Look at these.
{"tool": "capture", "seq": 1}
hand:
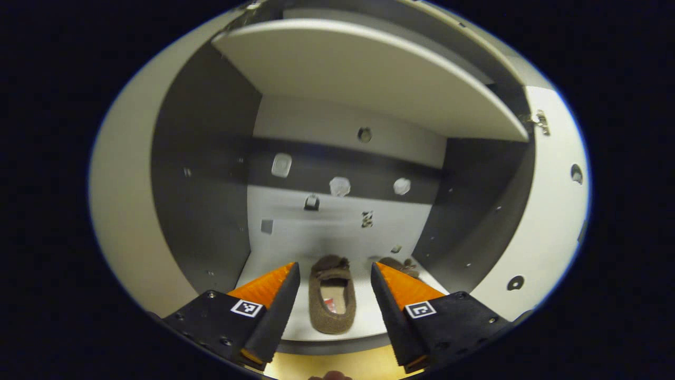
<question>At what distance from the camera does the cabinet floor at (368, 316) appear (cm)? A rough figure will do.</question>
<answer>Roughly 25 centimeters.</answer>
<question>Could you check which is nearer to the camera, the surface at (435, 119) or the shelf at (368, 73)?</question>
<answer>The shelf at (368, 73).</answer>
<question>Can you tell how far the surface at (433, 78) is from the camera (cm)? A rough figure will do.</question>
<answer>The depth is 12 centimeters.</answer>
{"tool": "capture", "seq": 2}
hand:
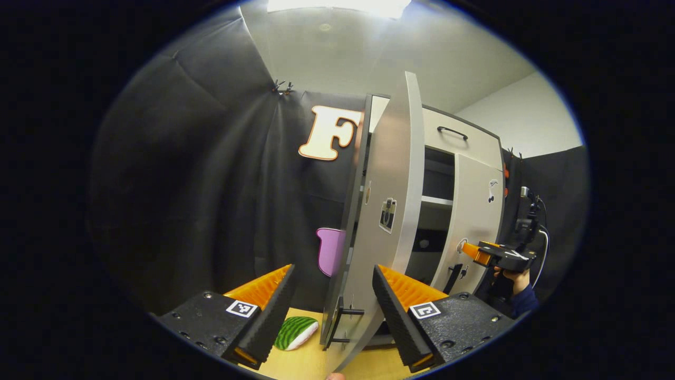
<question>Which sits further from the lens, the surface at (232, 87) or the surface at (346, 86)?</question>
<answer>The surface at (346, 86), it's more distant.</answer>
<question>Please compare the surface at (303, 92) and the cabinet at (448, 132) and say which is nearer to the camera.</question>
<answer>The cabinet at (448, 132) is nearer.</answer>
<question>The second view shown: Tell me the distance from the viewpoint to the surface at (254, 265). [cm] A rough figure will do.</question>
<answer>I'd estimate 54 centimeters.</answer>
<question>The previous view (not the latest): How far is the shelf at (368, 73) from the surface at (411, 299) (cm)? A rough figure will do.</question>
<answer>25 centimeters</answer>
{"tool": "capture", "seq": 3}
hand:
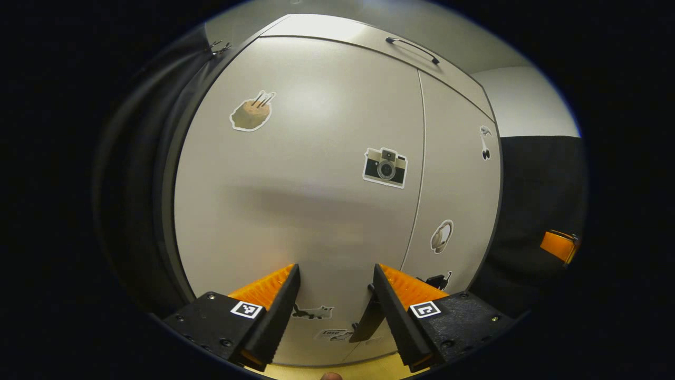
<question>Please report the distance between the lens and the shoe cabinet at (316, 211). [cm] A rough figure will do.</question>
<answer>Looks like 14 centimeters.</answer>
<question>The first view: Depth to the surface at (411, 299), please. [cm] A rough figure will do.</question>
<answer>I'd say 8 centimeters.</answer>
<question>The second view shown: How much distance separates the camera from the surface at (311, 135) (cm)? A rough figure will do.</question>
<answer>Depth: 68 centimeters.</answer>
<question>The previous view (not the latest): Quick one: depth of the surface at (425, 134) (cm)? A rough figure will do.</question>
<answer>Looks like 38 centimeters.</answer>
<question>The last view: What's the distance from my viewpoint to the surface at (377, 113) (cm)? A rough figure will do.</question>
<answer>Maybe 15 centimeters.</answer>
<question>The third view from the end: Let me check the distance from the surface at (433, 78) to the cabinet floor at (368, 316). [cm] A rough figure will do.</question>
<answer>44 centimeters or so.</answer>
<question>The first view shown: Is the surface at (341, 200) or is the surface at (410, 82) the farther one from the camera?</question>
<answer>The surface at (341, 200) is more distant.</answer>
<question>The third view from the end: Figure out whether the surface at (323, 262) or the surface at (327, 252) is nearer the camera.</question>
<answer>Going with the surface at (323, 262).</answer>
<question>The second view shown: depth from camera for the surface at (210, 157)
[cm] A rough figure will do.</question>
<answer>Approximately 35 centimeters.</answer>
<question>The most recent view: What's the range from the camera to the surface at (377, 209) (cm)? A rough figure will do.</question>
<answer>It's 15 centimeters away.</answer>
